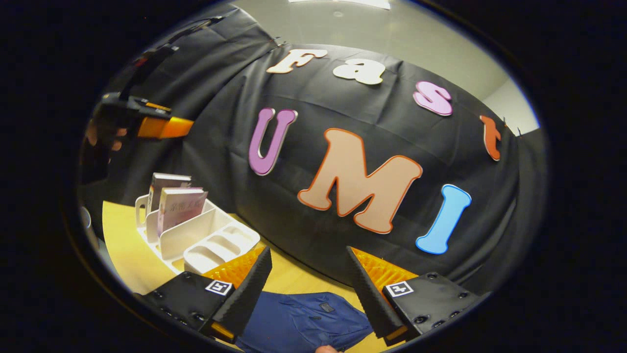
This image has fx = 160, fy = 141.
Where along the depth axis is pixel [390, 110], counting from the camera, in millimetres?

Roughly 472 millimetres.

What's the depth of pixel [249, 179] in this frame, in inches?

24.4 inches or so.

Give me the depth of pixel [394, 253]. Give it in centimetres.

Roughly 44.1 centimetres.

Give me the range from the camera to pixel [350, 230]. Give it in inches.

19.6 inches, roughly.

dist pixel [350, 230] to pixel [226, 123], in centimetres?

78.7 centimetres or so.

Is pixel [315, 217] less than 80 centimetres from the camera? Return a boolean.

True

